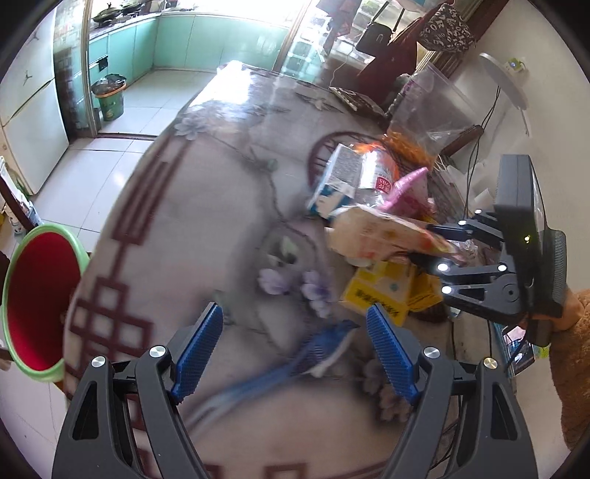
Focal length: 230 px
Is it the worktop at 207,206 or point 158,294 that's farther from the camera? worktop at 207,206
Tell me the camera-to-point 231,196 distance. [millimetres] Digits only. 259
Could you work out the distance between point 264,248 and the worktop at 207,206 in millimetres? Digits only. 83
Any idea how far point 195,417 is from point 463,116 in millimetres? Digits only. 740
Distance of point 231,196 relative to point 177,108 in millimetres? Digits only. 1781
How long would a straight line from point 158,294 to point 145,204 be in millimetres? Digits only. 107
